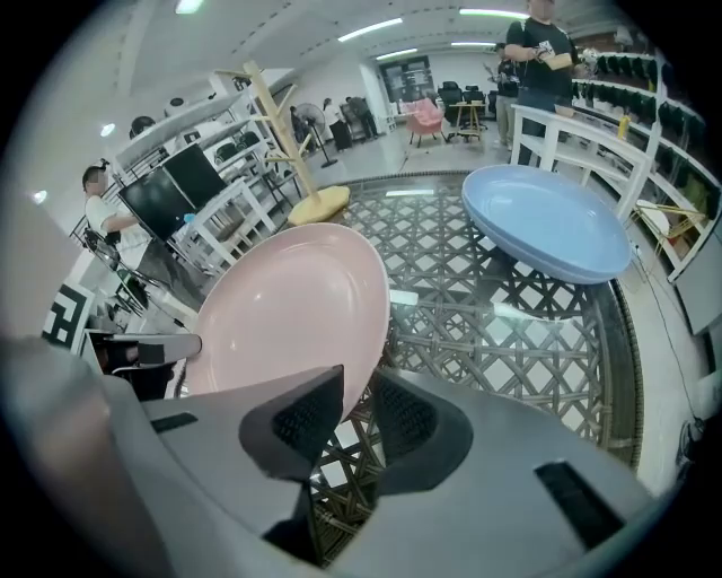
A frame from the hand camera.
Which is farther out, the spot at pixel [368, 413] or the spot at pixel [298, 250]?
The spot at pixel [298, 250]
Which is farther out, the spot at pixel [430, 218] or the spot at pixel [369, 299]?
The spot at pixel [430, 218]
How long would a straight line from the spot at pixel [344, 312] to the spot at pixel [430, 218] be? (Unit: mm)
216 millimetres
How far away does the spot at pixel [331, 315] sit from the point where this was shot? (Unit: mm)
150 millimetres
